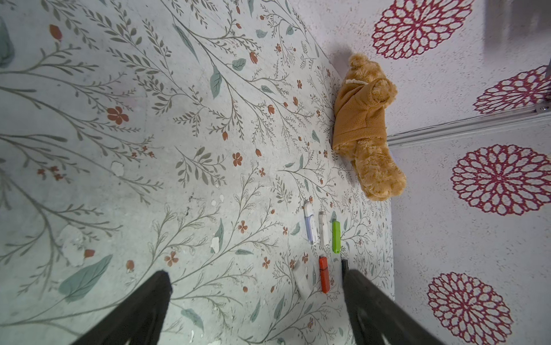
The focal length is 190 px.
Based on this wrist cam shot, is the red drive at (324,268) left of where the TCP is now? No.
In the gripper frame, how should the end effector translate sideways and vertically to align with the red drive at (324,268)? Right by 0.117 meters, down by 0.229 meters.
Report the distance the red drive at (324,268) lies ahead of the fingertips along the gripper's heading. 0.182 meters.
